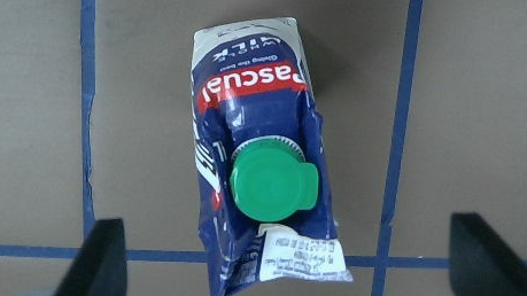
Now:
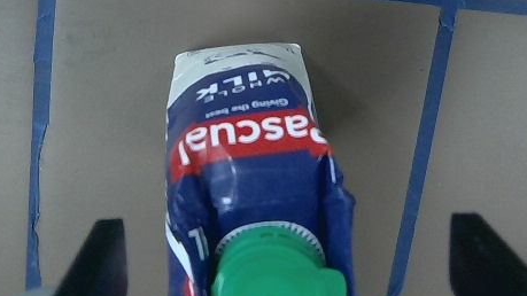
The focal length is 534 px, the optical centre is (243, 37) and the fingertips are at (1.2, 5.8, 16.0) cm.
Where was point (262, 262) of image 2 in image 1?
[262, 160]
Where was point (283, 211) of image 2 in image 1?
[275, 128]
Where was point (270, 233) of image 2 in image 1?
[266, 142]
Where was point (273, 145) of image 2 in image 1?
[267, 86]
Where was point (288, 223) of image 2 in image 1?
[279, 136]
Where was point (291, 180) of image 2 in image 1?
[279, 108]
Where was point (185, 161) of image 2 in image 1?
[207, 99]
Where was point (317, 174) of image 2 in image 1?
[297, 103]
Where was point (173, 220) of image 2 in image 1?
[202, 136]
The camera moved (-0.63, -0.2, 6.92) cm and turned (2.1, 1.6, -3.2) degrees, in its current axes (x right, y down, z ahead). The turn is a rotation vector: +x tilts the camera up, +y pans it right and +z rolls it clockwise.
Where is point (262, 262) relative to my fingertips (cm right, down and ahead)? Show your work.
Match in image 1: (262, 160)
Lens distortion: small
With the camera's turn undone = (262, 160) rotated by (-2.1, -1.6, 3.2) degrees = (240, 181)
Parallax in y = 181 - 262 = -81 px
Pixels from centre = 181 - 37 = 144 px
Depth = (focal length × move down - pixels from centre × move ahead) / parallax = (534 × (-0.2) - 144 × 6.92) / (-81) = (-106.8 - 996.48) / (-81) = -1103.28 / (-81) = 13.6 cm
Right of the camera = (x - centre x) × depth / focal length = (262 - 243) × 13.6 / 534 = 0.5 cm
Down from the camera = (y - centre y) × depth / focal length = (262 - 37) × 13.6 / 534 = 5.7 cm
Offset = (right, down, depth) - fingertips = (0.5, 5.7, 13.6) - (1.2, 5.8, 16.0) = (-0.7, -0.1, -2.4) cm
Is that point where the fingertips would close? yes
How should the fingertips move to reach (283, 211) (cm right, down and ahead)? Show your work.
Match in image 1: (275, 128)
Lens distortion: small
With the camera's turn undone = (275, 128) rotated by (-2.1, -1.6, 3.2) degrees = (255, 149)
Parallax in y = 149 - 211 = -62 px
Pixels from centre = 149 - 37 = 112 px
Depth = (focal length × move down - pixels from centre × move ahead) / parallax = (534 × (-0.2) - 112 × 6.92) / (-62) = (-106.8 - 775.04) / (-62) = -881.84 / (-62) = 14.2 cm
Right of the camera = (x - centre x) × depth / focal length = (283 - 243) × 14.2 / 534 = 1.1 cm
Down from the camera = (y - centre y) × depth / focal length = (211 - 37) × 14.2 / 534 = 4.6 cm
Offset = (right, down, depth) - fingertips = (1.1, 4.6, 14.2) - (1.2, 5.8, 16.0) = (-0.1, -1.2, -1.8) cm
Is that point where the fingertips would close? maybe
